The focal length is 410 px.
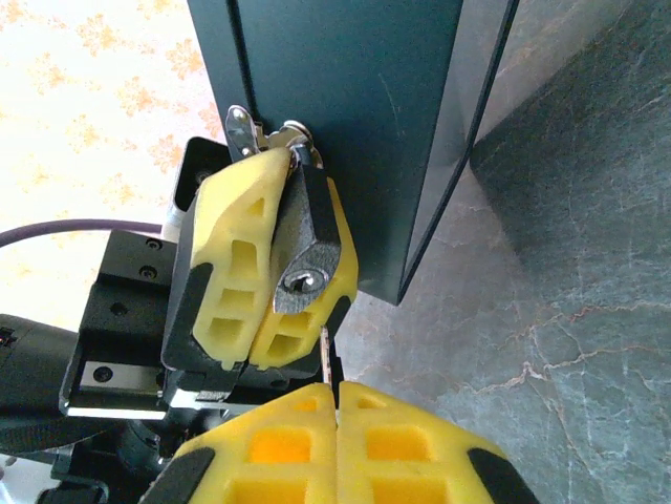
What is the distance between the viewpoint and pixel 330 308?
13.1cm

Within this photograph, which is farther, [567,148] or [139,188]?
[139,188]

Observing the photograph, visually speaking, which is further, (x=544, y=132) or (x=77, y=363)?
(x=544, y=132)

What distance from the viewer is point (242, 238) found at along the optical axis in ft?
0.361

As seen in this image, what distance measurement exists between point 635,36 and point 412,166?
107 mm

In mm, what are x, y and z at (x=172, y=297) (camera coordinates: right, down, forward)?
(-52, 15, 128)

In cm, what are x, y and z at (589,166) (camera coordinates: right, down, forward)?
(9.5, -3.1, 15.4)

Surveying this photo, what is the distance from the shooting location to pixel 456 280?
23.9 centimetres

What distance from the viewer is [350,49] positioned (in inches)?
3.78

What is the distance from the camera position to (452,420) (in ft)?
0.701

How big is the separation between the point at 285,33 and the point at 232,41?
0.019 m

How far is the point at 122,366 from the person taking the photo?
141mm

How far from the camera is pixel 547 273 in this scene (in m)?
0.166

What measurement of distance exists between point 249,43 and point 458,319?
0.576 feet

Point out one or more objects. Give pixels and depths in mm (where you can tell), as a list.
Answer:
- key (327,356)
- painted tin (346,126): 114 mm
- padlock (306,253): 93 mm

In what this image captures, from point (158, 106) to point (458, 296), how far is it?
561mm

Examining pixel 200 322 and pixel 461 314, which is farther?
pixel 461 314

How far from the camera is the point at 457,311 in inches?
9.09
